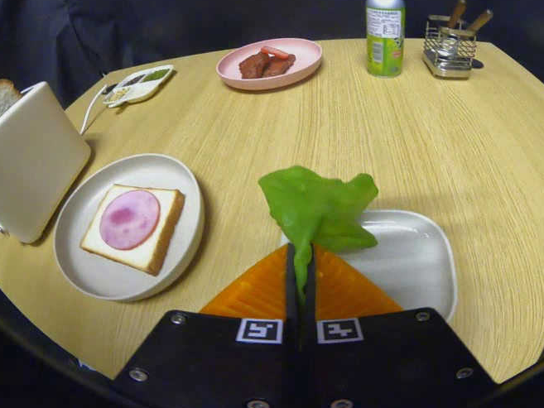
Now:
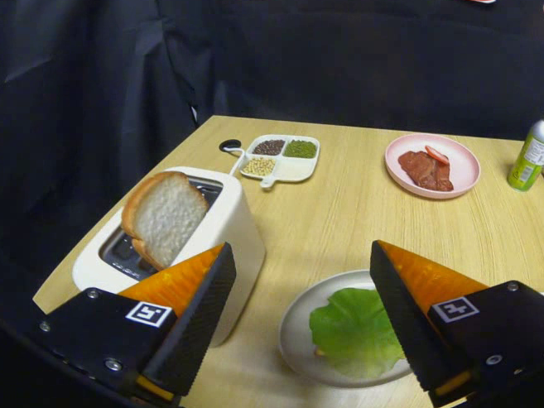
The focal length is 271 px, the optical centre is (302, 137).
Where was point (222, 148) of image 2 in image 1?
[103, 92]
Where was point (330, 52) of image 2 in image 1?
out of view
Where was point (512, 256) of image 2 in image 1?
[343, 141]
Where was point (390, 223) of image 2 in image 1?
[203, 118]
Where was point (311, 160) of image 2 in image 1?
[158, 80]
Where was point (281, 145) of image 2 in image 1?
[143, 76]
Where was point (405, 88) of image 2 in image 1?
[265, 10]
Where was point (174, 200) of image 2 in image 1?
[1, 98]
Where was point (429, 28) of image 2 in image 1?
out of view
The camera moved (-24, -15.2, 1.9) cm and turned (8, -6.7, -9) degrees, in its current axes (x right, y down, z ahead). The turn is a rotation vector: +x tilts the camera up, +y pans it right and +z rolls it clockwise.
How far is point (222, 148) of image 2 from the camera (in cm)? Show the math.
Match in image 1: (103, 92)
Lens distortion: too large to triangulate
Estimated depth ≈ 61.5 cm
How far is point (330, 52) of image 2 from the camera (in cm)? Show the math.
Match in image 1: out of view, so can't triangulate
Estimated depth ≈ 70.5 cm
